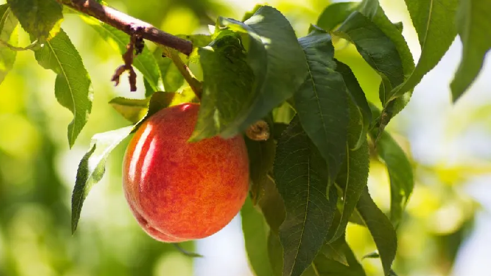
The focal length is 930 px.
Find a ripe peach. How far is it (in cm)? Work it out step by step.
Position in the image: (183, 177)
Endpoints: (150, 117), (214, 232)
Size in the image = √((214 − 150)² + (232 − 117)²) = 132 px
Real size ≈ 6.9 cm
Distance = focal length × real size ÷ size in the image = 930 × 6.9 ÷ 132 = 48.6 cm
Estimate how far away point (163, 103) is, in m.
0.519
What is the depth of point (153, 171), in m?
0.490
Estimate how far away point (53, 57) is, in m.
0.510
